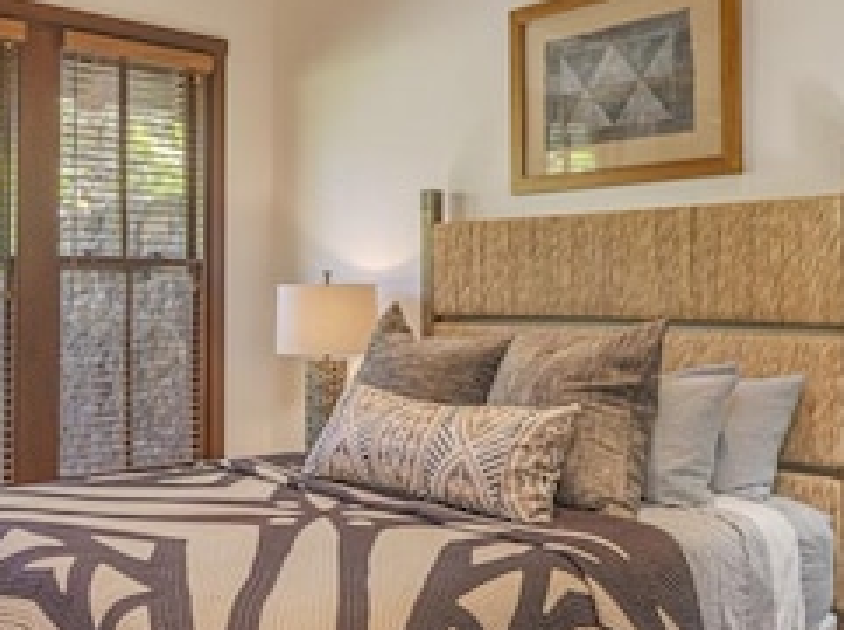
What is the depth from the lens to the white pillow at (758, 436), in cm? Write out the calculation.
Opposite edges: (771, 376), (741, 497)
True size parallel to the image plane ≈ 35.2 cm
Size in pixels = √((771 - 741)² + (497 - 376)²) = 125 px
Focal length ≈ 1010 px
Distance = focal length · true size / size in pixels = 1010 · 35.2 / 125 = 284.4 cm
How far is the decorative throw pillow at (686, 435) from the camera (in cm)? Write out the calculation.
Opposite edges: (701, 366), (679, 506)
True size parallel to the image plane ≈ 38.6 cm
Size in pixels = √((701 - 679)² + (506 - 366)²) = 142 px
Distance = focal length · true size / size in pixels = 1010 · 38.6 / 142 = 274.5 cm
